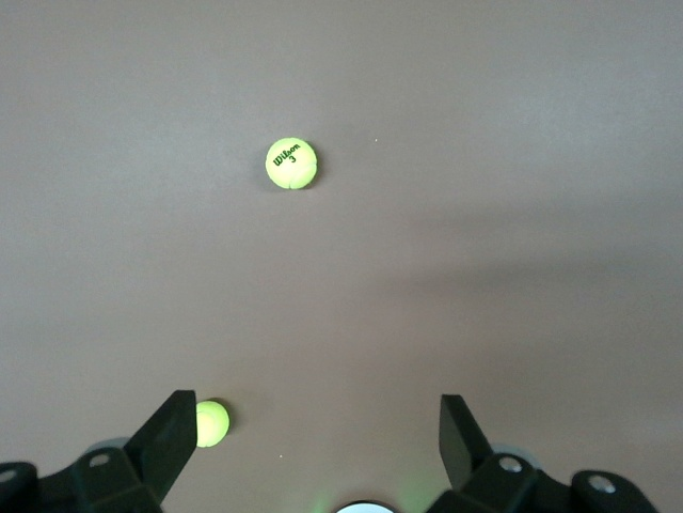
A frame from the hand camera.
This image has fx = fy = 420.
<question>I'm about to grab the Wilson name near (x=291, y=164). How wide is it, in m?</question>
<answer>0.069 m.</answer>
<question>Depth reading at the Wilson name near (x=291, y=164), in m?</question>
<answer>0.535 m.</answer>
